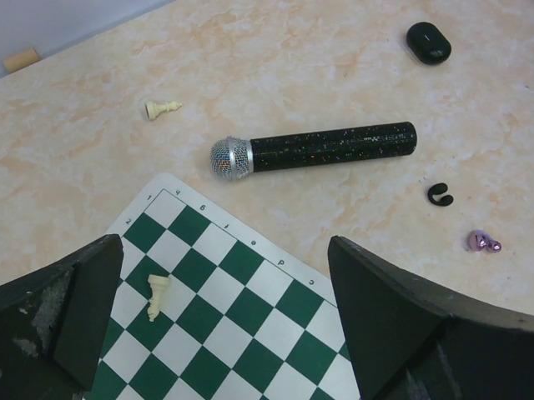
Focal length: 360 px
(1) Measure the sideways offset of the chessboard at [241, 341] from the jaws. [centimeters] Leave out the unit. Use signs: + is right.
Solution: +2.0
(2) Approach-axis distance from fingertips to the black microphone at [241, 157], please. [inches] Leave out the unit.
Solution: 8.3
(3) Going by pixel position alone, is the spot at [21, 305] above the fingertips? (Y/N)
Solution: N
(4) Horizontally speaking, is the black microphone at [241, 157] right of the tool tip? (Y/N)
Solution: Y
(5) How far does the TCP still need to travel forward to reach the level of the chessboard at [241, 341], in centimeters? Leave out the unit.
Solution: 4.4
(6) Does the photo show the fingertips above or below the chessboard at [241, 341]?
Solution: above
